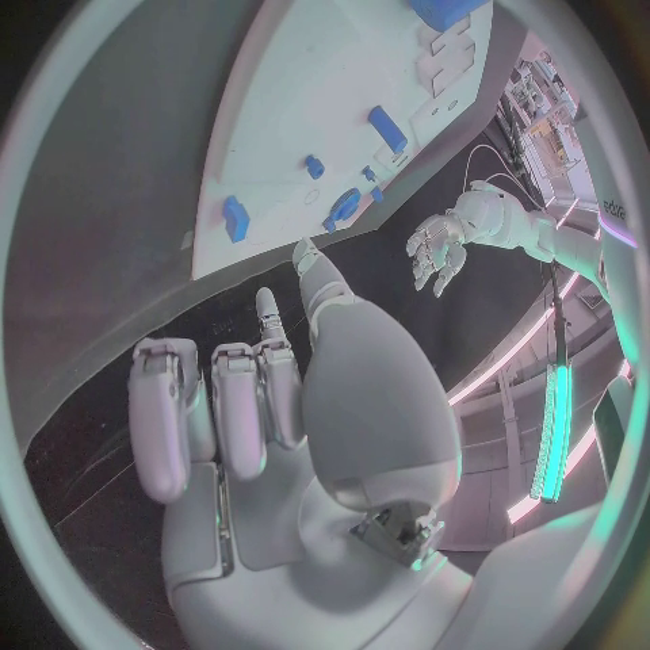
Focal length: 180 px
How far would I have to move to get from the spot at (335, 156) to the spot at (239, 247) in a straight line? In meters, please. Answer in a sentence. The spot at (335, 156) and the spot at (239, 247) sit about 0.132 m from each other.
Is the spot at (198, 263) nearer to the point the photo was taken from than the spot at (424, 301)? yes
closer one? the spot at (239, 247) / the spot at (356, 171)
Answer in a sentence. Of the spot at (356, 171) and the spot at (239, 247), the one nearer the lens is the spot at (239, 247).
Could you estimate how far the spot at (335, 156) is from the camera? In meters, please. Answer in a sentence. The spot at (335, 156) lies at roughly 0.154 m from the camera.
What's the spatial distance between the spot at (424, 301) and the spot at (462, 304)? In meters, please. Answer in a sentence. The Euclidean distance from the spot at (424, 301) to the spot at (462, 304) measures 0.276 m.
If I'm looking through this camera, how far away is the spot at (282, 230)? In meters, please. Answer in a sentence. The spot at (282, 230) has a depth from the camera of 0.237 m.
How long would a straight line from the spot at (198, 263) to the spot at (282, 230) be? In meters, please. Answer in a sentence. The estimated distance from the spot at (282, 230) to the spot at (198, 263) is 0.119 m.
